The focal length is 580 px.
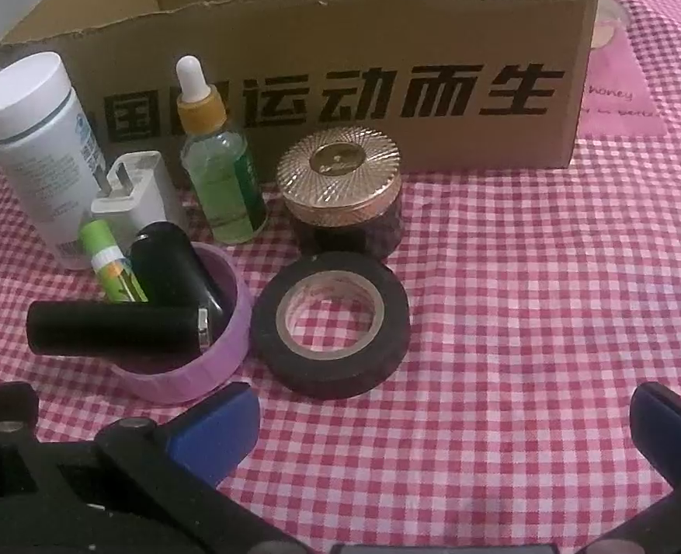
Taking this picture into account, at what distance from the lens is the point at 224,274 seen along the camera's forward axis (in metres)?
0.26

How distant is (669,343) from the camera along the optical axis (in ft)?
0.72

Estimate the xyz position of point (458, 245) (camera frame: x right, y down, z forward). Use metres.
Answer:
(0.056, -0.015, 0.273)

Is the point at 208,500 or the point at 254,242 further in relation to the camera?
the point at 254,242

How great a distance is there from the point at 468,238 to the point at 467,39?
0.313 feet

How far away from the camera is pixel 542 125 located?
0.28 metres

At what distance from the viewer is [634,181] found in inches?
11.17

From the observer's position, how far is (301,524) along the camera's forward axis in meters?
0.20

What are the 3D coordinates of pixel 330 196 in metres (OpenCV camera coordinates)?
(-0.005, -0.034, 0.247)

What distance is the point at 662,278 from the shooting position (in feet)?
0.79

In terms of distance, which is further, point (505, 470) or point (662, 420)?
point (505, 470)

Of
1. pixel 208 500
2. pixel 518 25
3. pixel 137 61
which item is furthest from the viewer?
pixel 137 61

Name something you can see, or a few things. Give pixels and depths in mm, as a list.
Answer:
- black tape roll (331, 326): 256 mm
- green tube (114, 268): 247 mm
- pink checked cloth (607, 280): 246 mm
- gold-lidded jar (343, 190): 247 mm
- white pill bottle (40, 155): 247 mm
- open cardboard box (335, 85): 269 mm

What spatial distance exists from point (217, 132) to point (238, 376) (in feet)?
0.35

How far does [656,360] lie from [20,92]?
0.997ft

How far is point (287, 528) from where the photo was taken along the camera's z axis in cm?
19.6

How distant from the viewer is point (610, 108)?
0.33m

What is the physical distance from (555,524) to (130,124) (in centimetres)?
27.6
